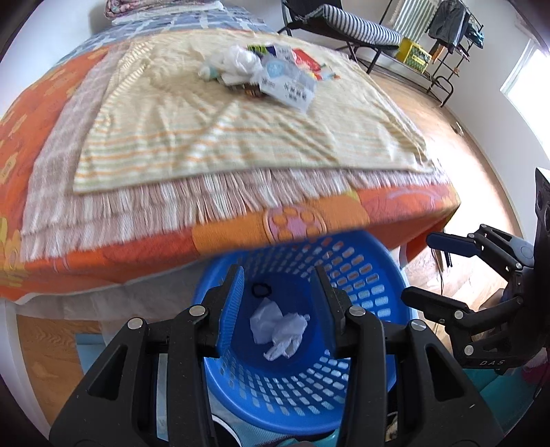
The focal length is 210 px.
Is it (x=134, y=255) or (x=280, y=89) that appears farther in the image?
(x=280, y=89)

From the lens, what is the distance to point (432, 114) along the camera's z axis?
1.443 meters

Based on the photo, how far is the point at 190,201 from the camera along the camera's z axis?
0.155m

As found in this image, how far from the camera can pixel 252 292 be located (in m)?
0.402

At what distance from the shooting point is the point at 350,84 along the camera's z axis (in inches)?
13.68

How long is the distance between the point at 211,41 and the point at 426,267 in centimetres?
87.6

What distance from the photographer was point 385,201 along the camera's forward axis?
0.701ft

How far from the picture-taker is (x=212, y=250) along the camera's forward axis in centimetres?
14.6

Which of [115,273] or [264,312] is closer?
[115,273]

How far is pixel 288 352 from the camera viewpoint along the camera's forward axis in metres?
0.340

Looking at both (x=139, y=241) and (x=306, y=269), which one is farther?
(x=306, y=269)

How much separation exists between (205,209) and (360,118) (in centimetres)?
25.3

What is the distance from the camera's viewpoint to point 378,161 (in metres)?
0.236

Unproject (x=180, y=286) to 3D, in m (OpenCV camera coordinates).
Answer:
(-0.192, 0.141, 0.382)

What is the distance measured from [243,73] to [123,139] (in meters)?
0.151

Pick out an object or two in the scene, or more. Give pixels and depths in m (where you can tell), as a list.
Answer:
- blue basket (356, 296): 0.298 m
- striped chair (356, 27)
- striped cream cloth (224, 138): 0.186 m
- bed (52, 113)

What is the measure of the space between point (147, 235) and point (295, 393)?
0.907ft

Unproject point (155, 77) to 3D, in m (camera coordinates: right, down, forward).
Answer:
(-0.167, -0.194, 0.211)
